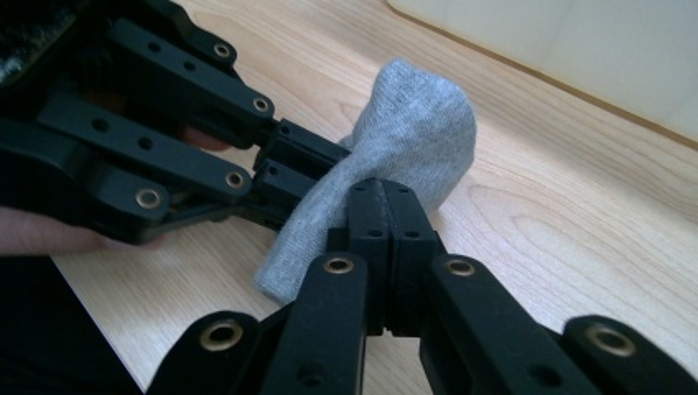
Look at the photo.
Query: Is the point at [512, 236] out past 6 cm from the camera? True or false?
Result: True
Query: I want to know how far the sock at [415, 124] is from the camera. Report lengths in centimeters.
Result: 8.8
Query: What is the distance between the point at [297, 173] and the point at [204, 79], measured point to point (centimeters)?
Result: 3.6
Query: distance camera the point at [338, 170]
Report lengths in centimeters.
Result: 9.5
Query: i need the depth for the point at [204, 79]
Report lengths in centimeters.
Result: 9.9
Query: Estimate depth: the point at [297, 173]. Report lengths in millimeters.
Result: 100
